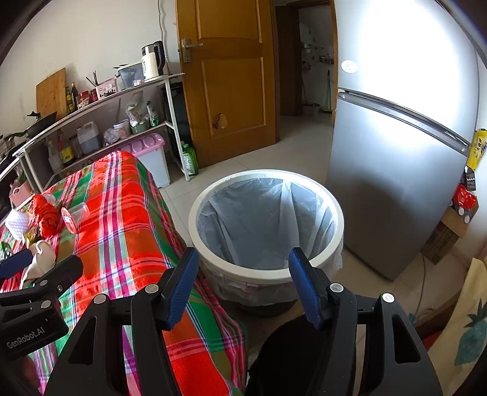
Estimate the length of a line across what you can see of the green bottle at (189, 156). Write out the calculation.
Physical size: about 22.6 cm
Endpoints: (186, 143), (194, 175)
Size in the image = sqrt((194 - 186)^2 + (175 - 143)^2) = 33 px
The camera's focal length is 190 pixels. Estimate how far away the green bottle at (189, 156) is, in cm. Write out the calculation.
Distance = focal length * physical size / size in the image = 190 * 22.6 / 33 = 130.1 cm
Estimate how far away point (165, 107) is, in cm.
116.1
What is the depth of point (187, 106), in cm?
107.0
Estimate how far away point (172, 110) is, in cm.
93.4
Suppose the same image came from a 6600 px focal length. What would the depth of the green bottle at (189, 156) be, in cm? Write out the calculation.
Distance = focal length * physical size / size in the image = 6600 * 22.6 / 33 = 4520.0 cm
